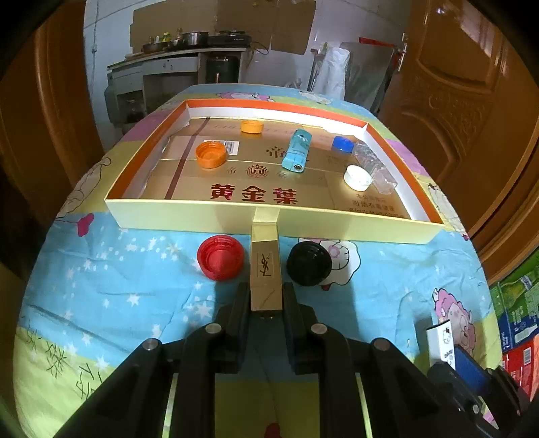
Input: How wide does the red cap near [221, 257] measure in centimeters? A rough figure will do. Write numbers in words.
Output: Three centimetres
Input: How much is the distance from the red cap near [221, 257] to the black cap near [308, 263] in centimeters? A rough figure will do. Write numbers in words.
Output: Six centimetres
Input: Is the black cap near [308, 263] or the white cap near [357, 175] the nearer one?
Output: The black cap
Input: The gold lipstick box near [265, 269] — depth in centimeters? A rough figure will do. Write numbers in words.
Output: Twelve centimetres
Input: Find the distance between the blue lighter near [296, 151] and the shallow cardboard tray near [188, 220]. Report lengths in centimeters. A rough figure will do. Write numbers in words.
Output: Thirteen centimetres
